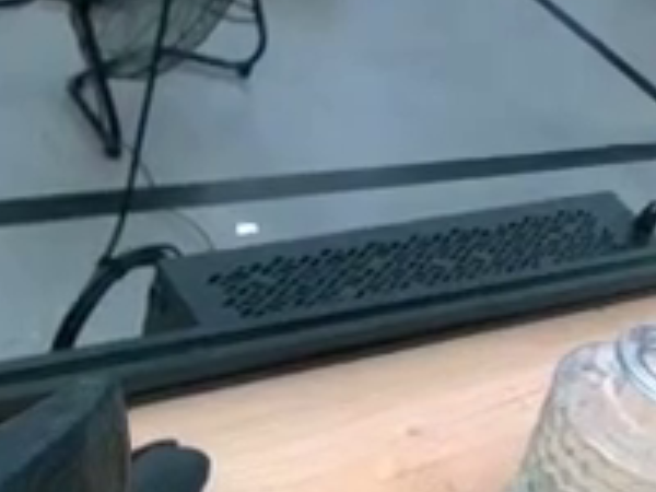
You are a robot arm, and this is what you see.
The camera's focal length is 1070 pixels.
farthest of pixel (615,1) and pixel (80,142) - pixel (615,1)
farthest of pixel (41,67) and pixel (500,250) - pixel (41,67)
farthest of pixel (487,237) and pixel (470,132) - pixel (470,132)
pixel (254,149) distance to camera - 2.17 m
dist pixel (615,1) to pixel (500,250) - 2.57 m
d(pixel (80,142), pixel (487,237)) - 1.14 m
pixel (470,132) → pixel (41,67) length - 0.96 m
